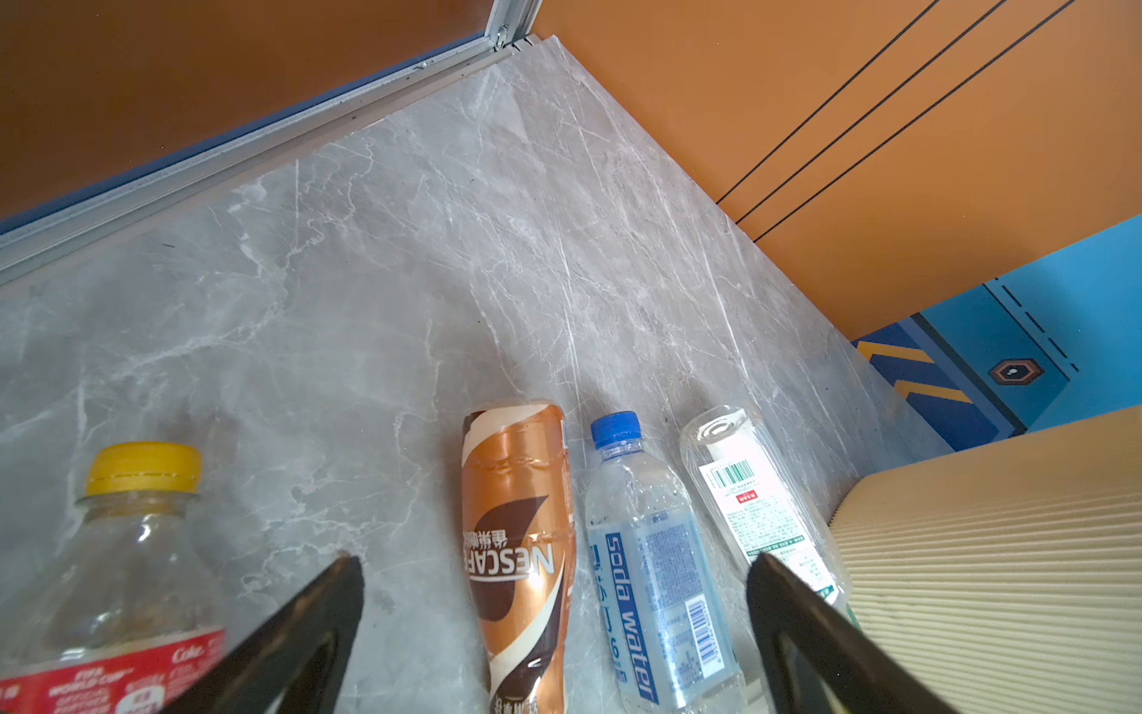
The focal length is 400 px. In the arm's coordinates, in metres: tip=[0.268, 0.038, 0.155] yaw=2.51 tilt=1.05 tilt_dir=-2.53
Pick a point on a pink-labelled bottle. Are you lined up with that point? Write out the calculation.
Pink-labelled bottle: at (113, 630)
Spot straight below the gripper: (415, 585)
Offset right in the picture ≈ -0.097 m
Offset up in the picture ≈ -0.010 m
Picture right, in the arm's axes = (cos(yaw), sin(yaw)) = (cos(2.51), sin(2.51)) = (-0.807, 0.590)
Picture up, in the arm's axes = (-sin(yaw), cos(yaw)) = (-0.590, -0.807)
Move = offset right × picture right + offset up × picture up = -0.097 × (-0.807, 0.590) + (-0.010) × (-0.590, -0.807) = (0.084, -0.049) m
New position = tip + move = (0.268, 0.038) + (0.084, -0.049) = (0.352, -0.011) m
Length of the move = √(0.084² + (-0.049)²) = 0.097 m
Lined up (within 0.02 m)? 0.097 ≥ 0.02, so no
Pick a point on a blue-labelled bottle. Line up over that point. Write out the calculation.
Blue-labelled bottle: at (664, 620)
Spot straight below the gripper: (415, 585)
Offset right in the picture ≈ 0.115 m
Offset up in the picture ≈ -0.016 m
Picture right, in the arm's axes = (cos(yaw), sin(yaw)) = (cos(2.51), sin(2.51)) = (-0.807, 0.590)
Picture up, in the arm's axes = (-sin(yaw), cos(yaw)) = (-0.590, -0.807)
Move = offset right × picture right + offset up × picture up = 0.115 × (-0.807, 0.590) + (-0.016) × (-0.590, -0.807) = (-0.083, 0.081) m
New position = tip + move = (0.268, 0.038) + (-0.083, 0.081) = (0.185, 0.119) m
Length of the move = √((-0.083)² + 0.081²) = 0.116 m
Lined up to begin with (within 0.02 m)? 0.116 ≥ 0.02, so no
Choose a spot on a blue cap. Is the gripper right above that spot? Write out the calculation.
Blue cap: at (616, 427)
Spot straight below the gripper: (415, 585)
Offset right in the picture ≈ 0.103 m
Offset up in the picture ≈ 0.081 m
Picture right, in the arm's axes = (cos(yaw), sin(yaw)) = (cos(2.51), sin(2.51)) = (-0.807, 0.590)
Picture up, in the arm's axes = (-sin(yaw), cos(yaw)) = (-0.590, -0.807)
Move = offset right × picture right + offset up × picture up = 0.103 × (-0.807, 0.590) + 0.081 × (-0.590, -0.807) = (-0.131, -0.005) m
New position = tip + move = (0.268, 0.038) + (-0.131, -0.005) = (0.137, 0.033) m
Length of the move = √((-0.131)² + (-0.005)²) = 0.131 m
Lined up (within 0.02 m)? 0.131 ≥ 0.02, so no
